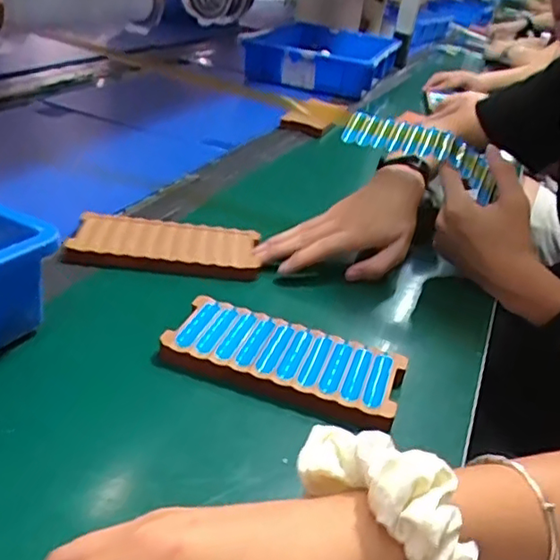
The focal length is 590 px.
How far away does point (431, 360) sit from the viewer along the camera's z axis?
48.8cm

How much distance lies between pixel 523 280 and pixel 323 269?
187mm

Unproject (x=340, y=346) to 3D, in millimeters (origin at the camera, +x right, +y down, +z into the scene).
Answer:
(47, 51, 457)

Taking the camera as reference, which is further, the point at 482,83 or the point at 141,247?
the point at 482,83

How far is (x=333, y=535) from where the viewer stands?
21.8cm

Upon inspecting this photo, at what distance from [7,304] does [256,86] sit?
92.1 centimetres

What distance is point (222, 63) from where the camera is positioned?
1.231 meters

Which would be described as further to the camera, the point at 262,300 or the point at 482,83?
the point at 482,83

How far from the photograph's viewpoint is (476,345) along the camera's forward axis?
0.511 metres

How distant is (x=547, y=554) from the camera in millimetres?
258

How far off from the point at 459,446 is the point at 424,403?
40 millimetres

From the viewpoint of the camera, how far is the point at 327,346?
0.461m

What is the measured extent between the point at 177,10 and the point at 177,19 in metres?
0.022

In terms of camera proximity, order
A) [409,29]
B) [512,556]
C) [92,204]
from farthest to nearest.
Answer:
[409,29], [92,204], [512,556]

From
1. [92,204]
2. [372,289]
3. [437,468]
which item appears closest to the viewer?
[437,468]

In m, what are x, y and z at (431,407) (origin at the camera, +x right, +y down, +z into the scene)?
(0.114, 0.096, 0.447)

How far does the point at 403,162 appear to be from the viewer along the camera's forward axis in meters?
0.621

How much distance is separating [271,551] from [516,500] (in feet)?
0.388

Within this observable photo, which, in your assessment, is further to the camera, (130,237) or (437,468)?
(130,237)

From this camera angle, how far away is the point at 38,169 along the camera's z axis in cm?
114.7

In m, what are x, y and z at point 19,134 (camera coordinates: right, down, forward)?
(-0.490, -0.273, 1.113)

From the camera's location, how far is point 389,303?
1.939 ft

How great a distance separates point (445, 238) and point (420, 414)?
0.209 m
